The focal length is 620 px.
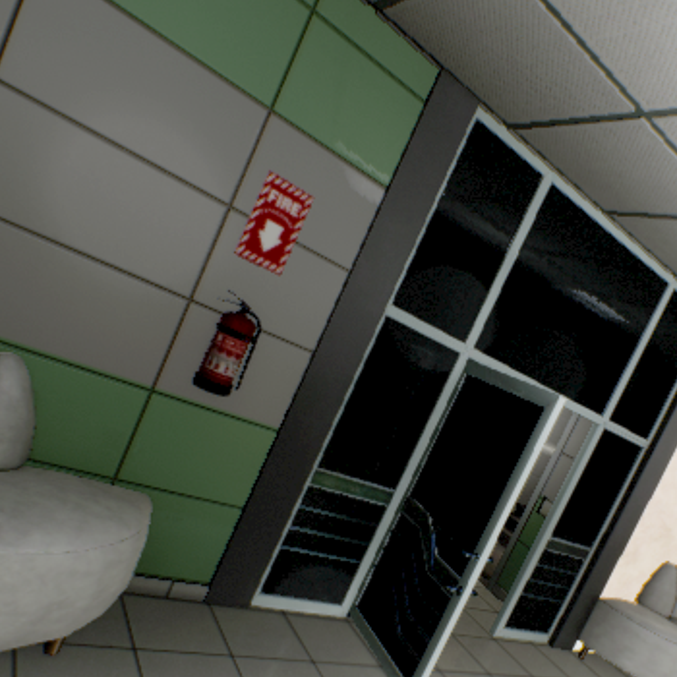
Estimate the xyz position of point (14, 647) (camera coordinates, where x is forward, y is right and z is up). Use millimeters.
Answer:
(2445, -1237, -1208)

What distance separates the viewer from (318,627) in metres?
3.81

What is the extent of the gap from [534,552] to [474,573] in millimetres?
1821

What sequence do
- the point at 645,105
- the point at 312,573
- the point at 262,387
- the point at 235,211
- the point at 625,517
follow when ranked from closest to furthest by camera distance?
the point at 645,105 → the point at 235,211 → the point at 262,387 → the point at 312,573 → the point at 625,517

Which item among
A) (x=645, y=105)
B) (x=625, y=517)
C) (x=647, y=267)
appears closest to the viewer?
(x=645, y=105)

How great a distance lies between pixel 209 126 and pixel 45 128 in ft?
2.21

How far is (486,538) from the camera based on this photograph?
3.26 metres

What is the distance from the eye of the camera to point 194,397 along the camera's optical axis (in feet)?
11.2

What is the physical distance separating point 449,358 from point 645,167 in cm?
158

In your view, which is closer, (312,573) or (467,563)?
(467,563)

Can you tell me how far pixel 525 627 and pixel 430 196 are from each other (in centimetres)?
374

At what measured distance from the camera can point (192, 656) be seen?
304 centimetres

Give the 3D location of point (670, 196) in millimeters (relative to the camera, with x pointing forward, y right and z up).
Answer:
(3481, 1916, 806)

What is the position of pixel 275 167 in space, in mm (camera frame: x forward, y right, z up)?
(3343, -282, 821)

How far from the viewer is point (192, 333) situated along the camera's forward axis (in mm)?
3333

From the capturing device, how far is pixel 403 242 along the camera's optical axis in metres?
3.68

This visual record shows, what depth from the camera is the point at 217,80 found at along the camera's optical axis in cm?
317

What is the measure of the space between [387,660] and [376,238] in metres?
2.53

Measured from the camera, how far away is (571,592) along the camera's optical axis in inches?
200

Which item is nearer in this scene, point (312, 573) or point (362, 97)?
point (362, 97)

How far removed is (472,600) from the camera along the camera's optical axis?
17.9 ft

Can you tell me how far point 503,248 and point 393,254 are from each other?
85cm

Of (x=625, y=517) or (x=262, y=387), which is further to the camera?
(x=625, y=517)
